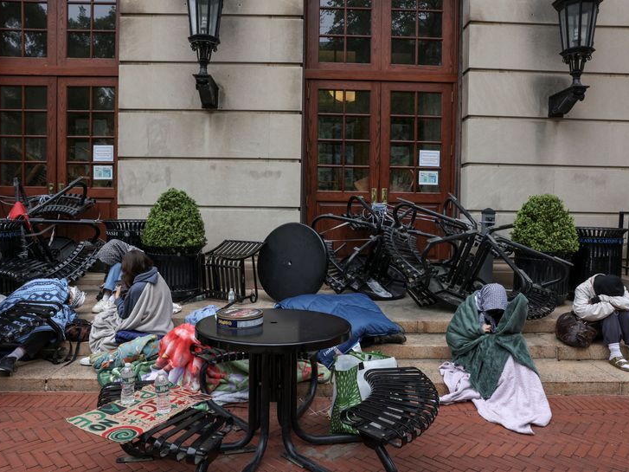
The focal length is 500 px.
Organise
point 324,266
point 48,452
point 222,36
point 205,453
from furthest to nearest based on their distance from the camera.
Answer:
1. point 222,36
2. point 324,266
3. point 48,452
4. point 205,453

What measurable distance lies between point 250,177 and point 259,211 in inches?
22.1

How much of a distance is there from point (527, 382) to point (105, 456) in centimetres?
353

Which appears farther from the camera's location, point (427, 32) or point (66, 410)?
point (427, 32)

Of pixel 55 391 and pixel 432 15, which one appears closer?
pixel 55 391

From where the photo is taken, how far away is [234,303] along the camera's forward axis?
6880 mm

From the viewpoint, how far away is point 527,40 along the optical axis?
821 cm

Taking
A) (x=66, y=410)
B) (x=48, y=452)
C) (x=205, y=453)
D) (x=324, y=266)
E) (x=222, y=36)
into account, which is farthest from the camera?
(x=222, y=36)

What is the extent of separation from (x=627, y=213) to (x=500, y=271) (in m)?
2.05

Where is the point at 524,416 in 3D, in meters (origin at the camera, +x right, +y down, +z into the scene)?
(1.78, 1.53, 4.30)

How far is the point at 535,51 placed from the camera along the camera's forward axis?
823cm

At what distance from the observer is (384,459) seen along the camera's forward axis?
3198mm

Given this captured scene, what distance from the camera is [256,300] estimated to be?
7.02m

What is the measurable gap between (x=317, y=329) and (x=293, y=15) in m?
6.01

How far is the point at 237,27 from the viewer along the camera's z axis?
7.96 m

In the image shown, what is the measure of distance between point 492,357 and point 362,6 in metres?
6.43

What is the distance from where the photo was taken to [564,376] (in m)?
5.12

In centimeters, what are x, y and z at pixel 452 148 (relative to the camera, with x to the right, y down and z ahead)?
(240, -151, 876)

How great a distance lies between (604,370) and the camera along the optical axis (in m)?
5.33

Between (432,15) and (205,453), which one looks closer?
(205,453)

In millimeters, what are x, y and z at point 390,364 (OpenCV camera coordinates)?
(641, 1080, 4255)

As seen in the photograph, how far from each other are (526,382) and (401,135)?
17.2 ft

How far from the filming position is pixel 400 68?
8.69 meters
